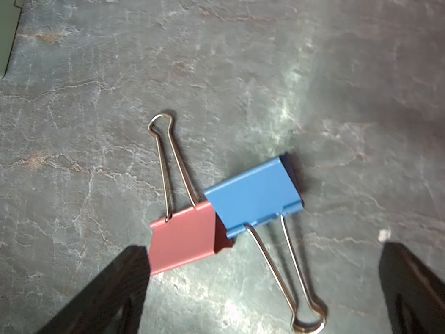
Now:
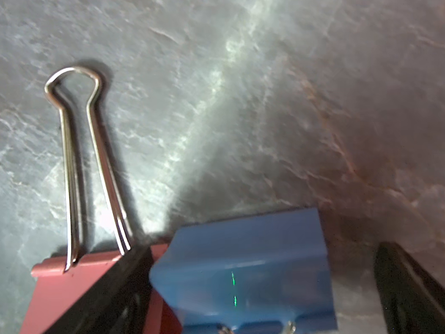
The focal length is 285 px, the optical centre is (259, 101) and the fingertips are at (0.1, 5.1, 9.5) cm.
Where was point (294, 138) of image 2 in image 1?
[267, 118]
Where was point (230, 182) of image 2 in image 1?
[241, 151]
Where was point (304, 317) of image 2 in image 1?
[287, 206]
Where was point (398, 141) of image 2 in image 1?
[319, 105]
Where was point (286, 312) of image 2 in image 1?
[278, 207]
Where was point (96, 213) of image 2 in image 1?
[178, 187]
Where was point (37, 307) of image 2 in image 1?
[155, 244]
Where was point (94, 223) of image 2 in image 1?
[177, 193]
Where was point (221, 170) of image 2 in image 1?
[235, 146]
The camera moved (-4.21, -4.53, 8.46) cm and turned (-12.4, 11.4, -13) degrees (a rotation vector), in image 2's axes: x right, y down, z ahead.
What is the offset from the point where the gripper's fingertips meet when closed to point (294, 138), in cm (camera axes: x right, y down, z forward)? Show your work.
Match in image 1: (267, 118)
Lens distortion: small
Without the rotation = (267, 118) rotated by (12.4, -11.4, 13) degrees = (213, 51)
Disparity in y = 51 - 138 = -87 px
Pixels from centre = 51 - 101 = -50 px
Depth = (focal length · move down - pixels from centre · move ahead) / disparity = (285 · (-4.53) - (-50) · 8.46) / (-87) = (-1291.05 - (-423)) / (-87) = -868.05 / (-87) = 10.0 cm
Right of the camera = (x - centre x) · depth / focal length = (294 - 259) · 10.0 / 285 = 1.2 cm
Down from the camera = (y - centre y) · depth / focal length = (138 - 101) · 10.0 / 285 = 1.3 cm
From the fingertips = (right, down, depth) - fingertips = (1.2, 1.3, 10.0) - (0.1, 5.1, 9.5) = (1.1, -3.8, 0.5) cm
Is that point where the fingertips would close? no
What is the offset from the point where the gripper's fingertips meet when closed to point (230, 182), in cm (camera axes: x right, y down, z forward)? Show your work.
Match in image 1: (241, 151)
Lens distortion: small
Without the rotation = (241, 151) rotated by (12.4, -11.4, 13) degrees = (179, 78)
Disparity in y = 78 - 182 = -104 px
Pixels from centre = 78 - 101 = -23 px
Depth = (focal length · move down - pixels from centre · move ahead) / disparity = (285 · (-4.53) - (-23) · 8.46) / (-104) = (-1291.05 - (-194.58)) / (-104) = -1096.47 / (-104) = 10.5 cm
Right of the camera ≈ -1.1 cm
Down from the camera ≈ 2.8 cm
From the fingertips = (right, down, depth) - fingertips = (-1.1, 2.8, 10.5) - (0.1, 5.1, 9.5) = (-1.2, -2.3, 1.0) cm
Is that point where the fingertips would close? no
